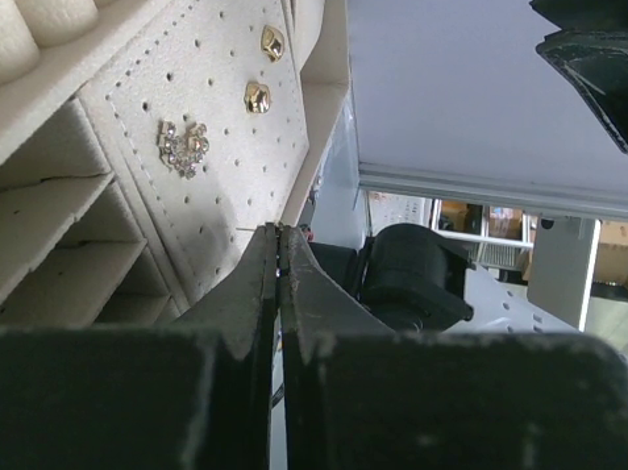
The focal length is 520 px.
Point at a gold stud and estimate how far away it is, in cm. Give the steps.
Position in the image: (271, 37)
Endpoints: (272, 26), (272, 61)
Size in pixels = 61 - 26 = 35 px
True size ≈ 1.1 cm
Depth = focal length · true size / size in pixels = 520 · 1.1 / 35 = 16.3 cm
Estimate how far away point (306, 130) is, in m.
0.22
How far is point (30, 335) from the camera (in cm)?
3.5
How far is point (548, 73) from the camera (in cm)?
58.8
